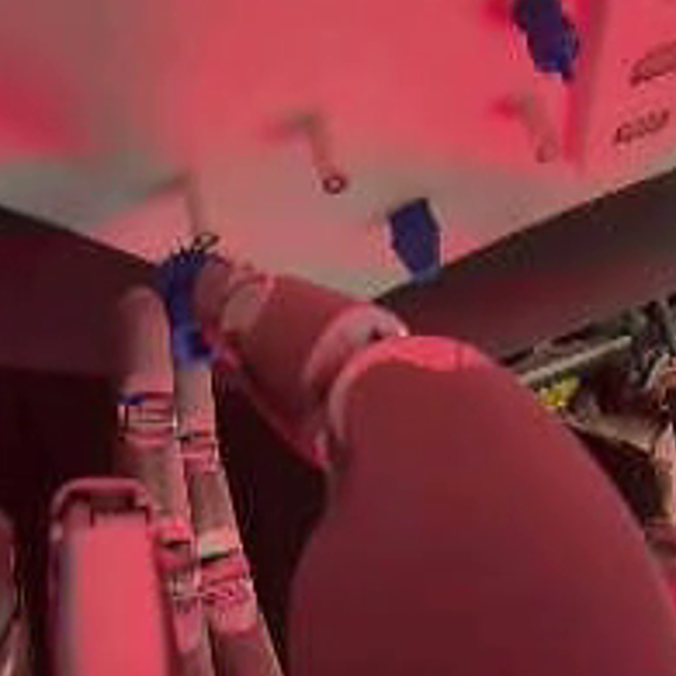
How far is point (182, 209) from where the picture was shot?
15.5 centimetres

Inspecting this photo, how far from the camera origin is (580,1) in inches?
4.54

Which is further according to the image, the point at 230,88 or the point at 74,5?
the point at 230,88

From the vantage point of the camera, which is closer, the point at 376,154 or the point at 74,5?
the point at 74,5

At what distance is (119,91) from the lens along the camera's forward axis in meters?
0.103

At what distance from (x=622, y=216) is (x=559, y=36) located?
0.629ft

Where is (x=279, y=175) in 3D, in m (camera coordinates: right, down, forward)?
(-0.019, -0.045, 0.157)

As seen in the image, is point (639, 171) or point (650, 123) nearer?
point (650, 123)

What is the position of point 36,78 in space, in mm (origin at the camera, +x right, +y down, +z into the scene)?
(-65, -51, 88)

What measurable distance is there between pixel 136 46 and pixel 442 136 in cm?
10.7

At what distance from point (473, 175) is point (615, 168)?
0.079m

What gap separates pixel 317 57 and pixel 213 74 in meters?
0.027

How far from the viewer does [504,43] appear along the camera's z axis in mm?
129

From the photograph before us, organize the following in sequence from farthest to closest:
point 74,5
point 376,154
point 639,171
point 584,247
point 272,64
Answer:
1. point 584,247
2. point 639,171
3. point 376,154
4. point 272,64
5. point 74,5

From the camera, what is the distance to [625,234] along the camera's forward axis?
0.297 meters

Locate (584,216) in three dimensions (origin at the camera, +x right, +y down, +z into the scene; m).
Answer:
(0.142, -0.062, 0.256)

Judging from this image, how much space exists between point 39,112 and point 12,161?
16 millimetres

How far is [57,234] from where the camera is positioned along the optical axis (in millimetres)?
138

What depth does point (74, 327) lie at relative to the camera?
198 mm

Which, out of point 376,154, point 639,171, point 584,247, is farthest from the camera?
point 584,247

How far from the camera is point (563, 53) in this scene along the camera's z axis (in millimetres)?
114

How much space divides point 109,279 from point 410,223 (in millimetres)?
125

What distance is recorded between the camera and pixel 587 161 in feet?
0.619
